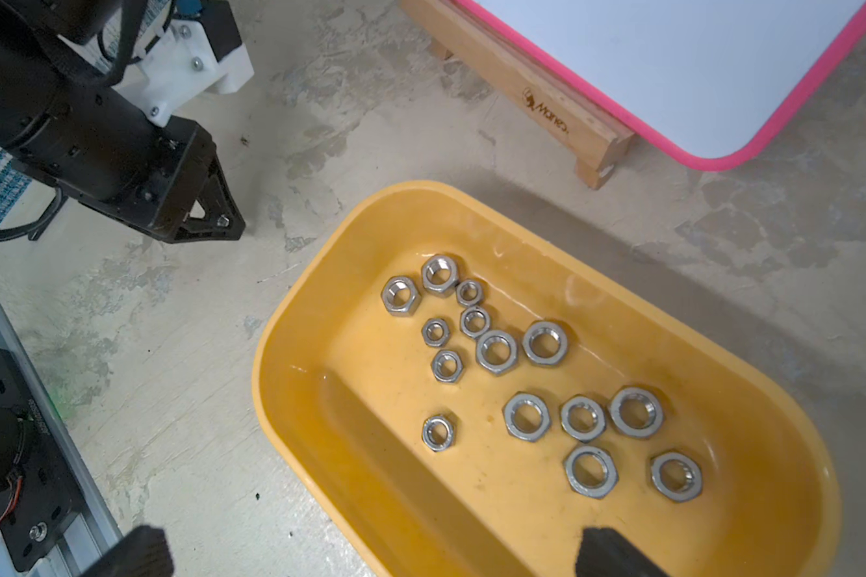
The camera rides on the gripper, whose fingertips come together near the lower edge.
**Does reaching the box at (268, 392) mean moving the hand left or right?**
Left

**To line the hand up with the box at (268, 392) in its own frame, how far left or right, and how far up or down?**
Left by 6.3 cm, then down by 6.9 cm

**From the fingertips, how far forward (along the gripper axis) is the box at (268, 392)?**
Around 14.6 cm

